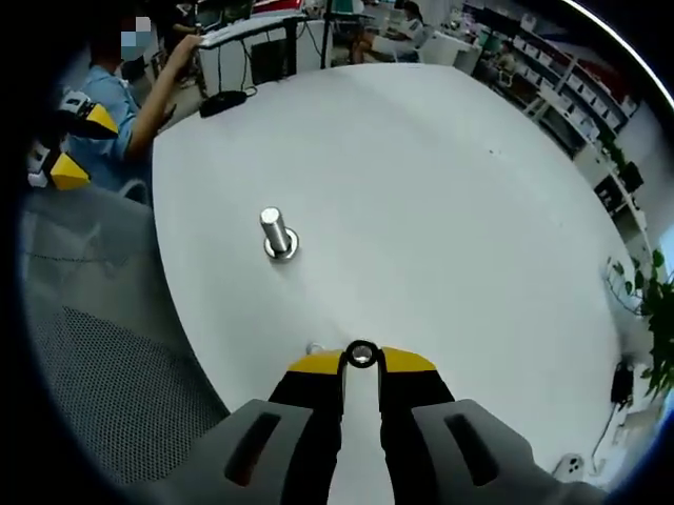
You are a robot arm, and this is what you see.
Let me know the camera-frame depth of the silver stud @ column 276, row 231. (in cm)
18.1 cm

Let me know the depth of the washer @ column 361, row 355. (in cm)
12.0 cm

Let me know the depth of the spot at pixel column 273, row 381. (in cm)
17.2 cm

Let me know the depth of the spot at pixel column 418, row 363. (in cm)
8.4 cm

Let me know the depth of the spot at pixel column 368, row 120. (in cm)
35.2 cm

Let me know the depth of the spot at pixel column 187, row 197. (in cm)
24.6 cm

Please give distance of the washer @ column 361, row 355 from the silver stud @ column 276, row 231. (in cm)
12.1 cm

